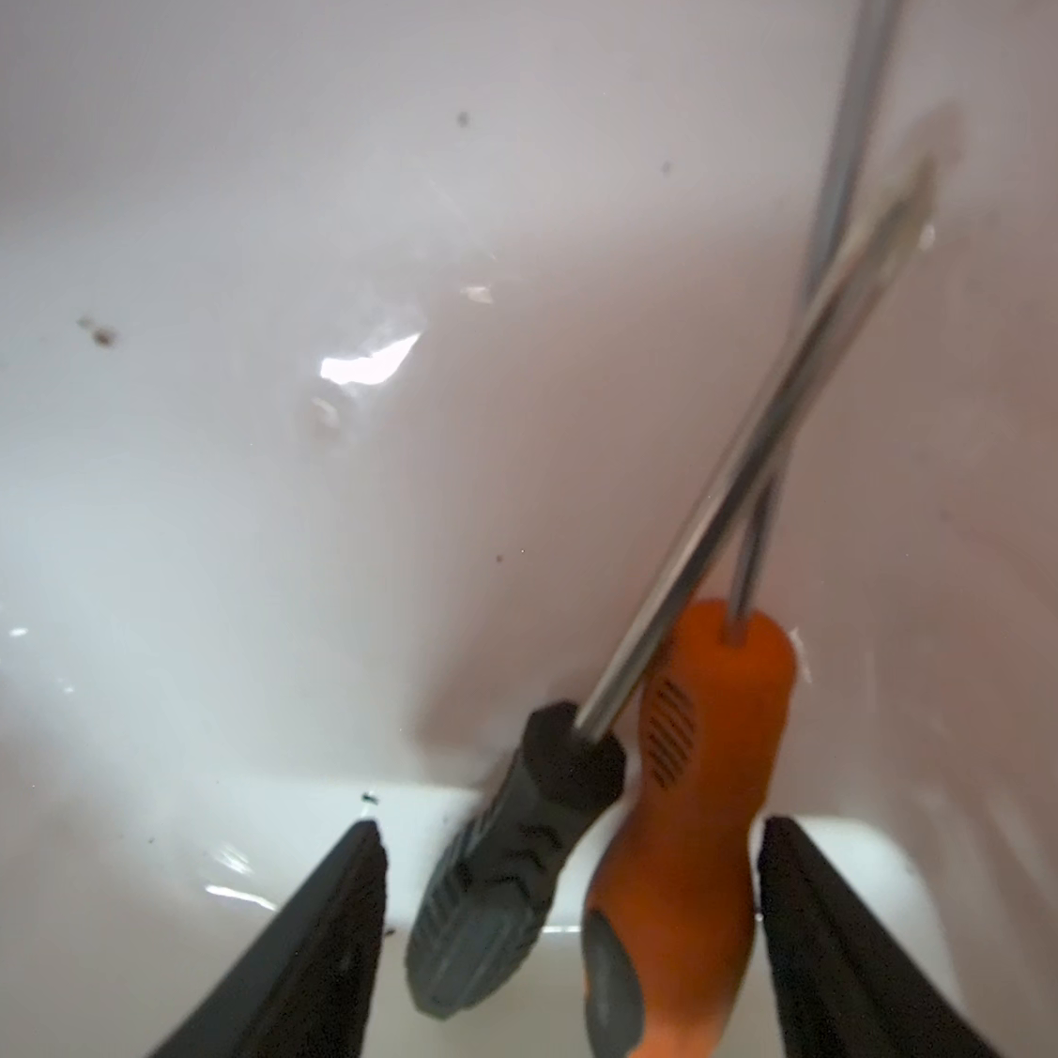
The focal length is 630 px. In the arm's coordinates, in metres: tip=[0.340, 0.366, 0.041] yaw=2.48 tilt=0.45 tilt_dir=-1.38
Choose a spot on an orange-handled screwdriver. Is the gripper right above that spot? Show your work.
Orange-handled screwdriver: at (669, 899)
Going straight down, the gripper lands at: (604, 832)
Offset right in the image ≈ 0.011 m
Offset up in the image ≈ -0.004 m
Image right, in the arm's axes = (cos(yaw), sin(yaw)) = (cos(2.48), sin(2.48)) = (-0.789, 0.614)
Image up, in the arm's axes = (-sin(yaw), cos(yaw)) = (-0.614, -0.789)
Move = offset right × image right + offset up × image up = 0.011 × (-0.789, 0.614) + (-0.004) × (-0.614, -0.789) = (-0.006, 0.010) m
Target = tip + move = (0.340, 0.366) + (-0.006, 0.010) = (0.334, 0.376) m
Length of the move = √((-0.006)² + 0.010²) = 0.012 m
Lined up (within 0.02 m)? 0.012 < 0.02, so yes
